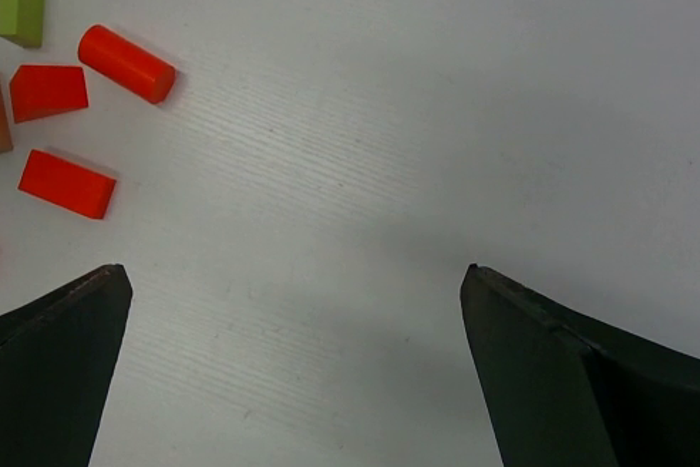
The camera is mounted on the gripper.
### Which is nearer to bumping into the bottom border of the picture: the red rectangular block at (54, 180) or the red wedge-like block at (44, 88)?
the red rectangular block

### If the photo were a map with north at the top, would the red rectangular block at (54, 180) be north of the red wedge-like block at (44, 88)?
no

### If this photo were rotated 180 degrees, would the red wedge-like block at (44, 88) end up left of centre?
no

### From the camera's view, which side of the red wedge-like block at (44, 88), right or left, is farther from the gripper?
left

